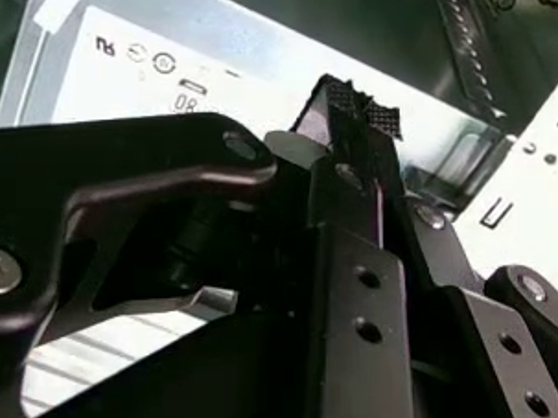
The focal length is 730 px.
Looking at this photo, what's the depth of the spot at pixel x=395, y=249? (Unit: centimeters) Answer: 12.1 cm
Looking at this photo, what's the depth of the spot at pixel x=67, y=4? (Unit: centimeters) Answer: 20.2 cm
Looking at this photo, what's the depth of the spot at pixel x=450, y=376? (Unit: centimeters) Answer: 9.5 cm
